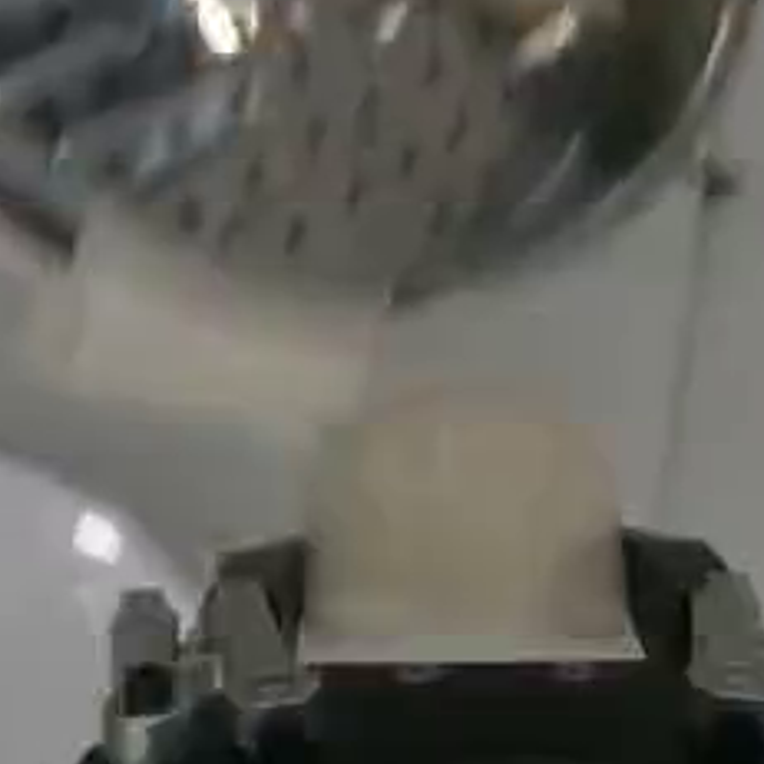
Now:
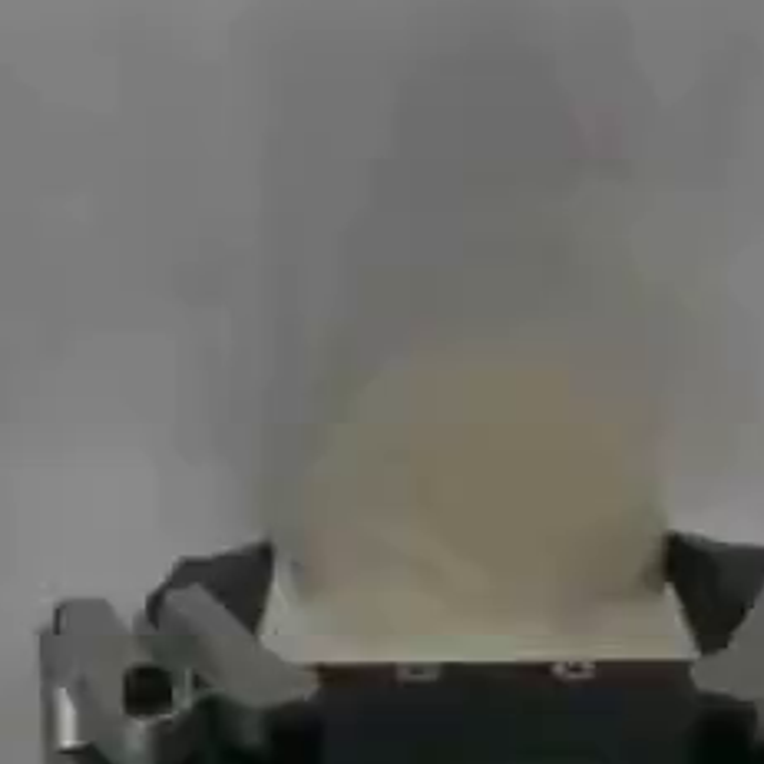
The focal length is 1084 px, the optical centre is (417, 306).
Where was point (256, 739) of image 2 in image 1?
on the gripper
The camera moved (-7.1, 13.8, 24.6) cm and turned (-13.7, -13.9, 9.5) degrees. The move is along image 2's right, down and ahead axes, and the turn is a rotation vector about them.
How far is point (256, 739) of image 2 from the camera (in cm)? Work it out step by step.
Match in image 1: it moves with the camera, so can't triangulate
Estimated depth: about 12.4 cm
